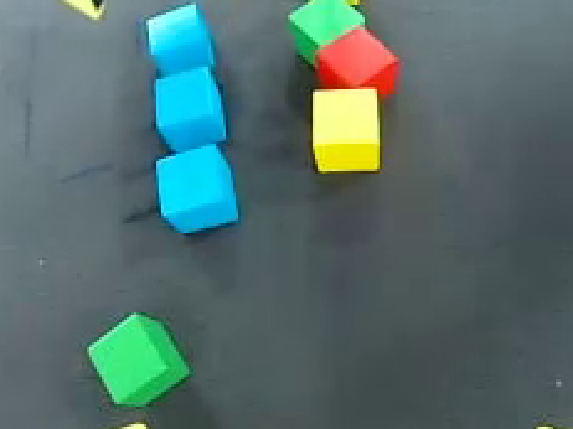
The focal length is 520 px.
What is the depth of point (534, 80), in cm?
27.2
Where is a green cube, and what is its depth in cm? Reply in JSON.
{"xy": [135, 358], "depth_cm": 21.1}
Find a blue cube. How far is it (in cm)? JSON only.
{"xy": [197, 177], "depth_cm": 23.4}
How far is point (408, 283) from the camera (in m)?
0.243
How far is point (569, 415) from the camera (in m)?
0.219
